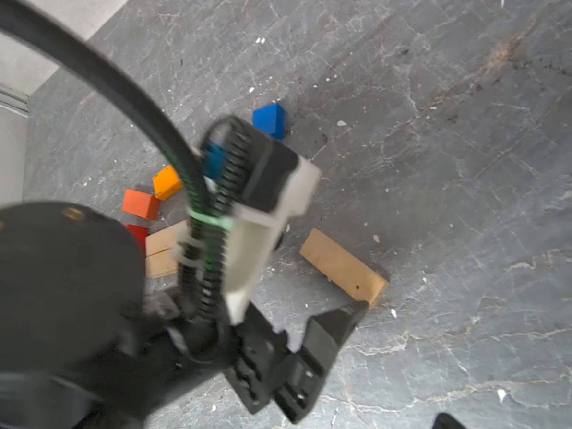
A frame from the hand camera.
Are the gripper's fingertips right or left of the red-orange cube at (142, 204) from this viewpoint?

right

Moving the red-orange cube at (142, 204) horizontally to reach the blue cube at (267, 116): right or left?

right

